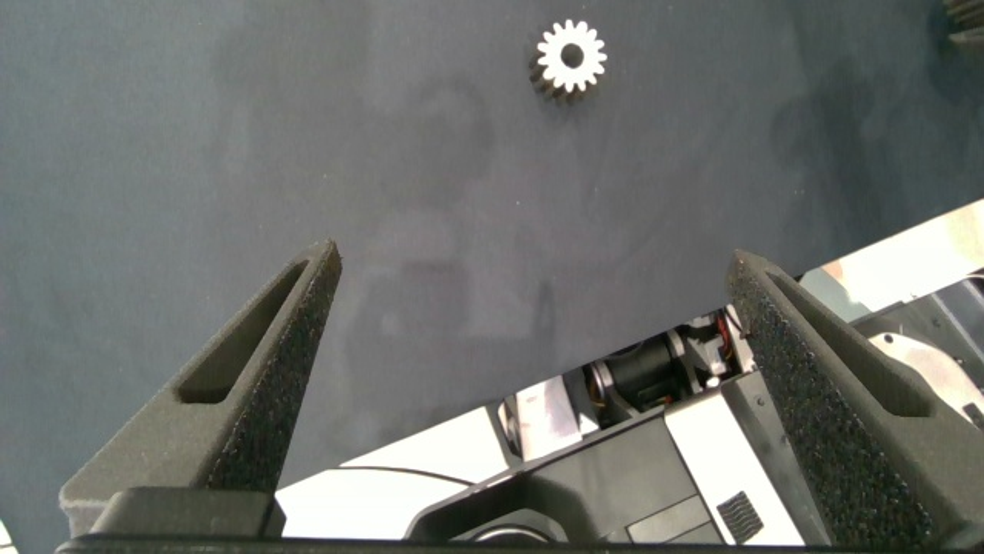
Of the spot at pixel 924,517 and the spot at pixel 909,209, the spot at pixel 909,209 is lower.
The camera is 320 mm above the work surface.
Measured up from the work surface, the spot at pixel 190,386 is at 236 mm.
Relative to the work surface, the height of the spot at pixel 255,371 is 234 mm.
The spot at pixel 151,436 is 245 mm above the work surface.
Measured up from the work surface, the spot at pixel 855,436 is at 253 mm.
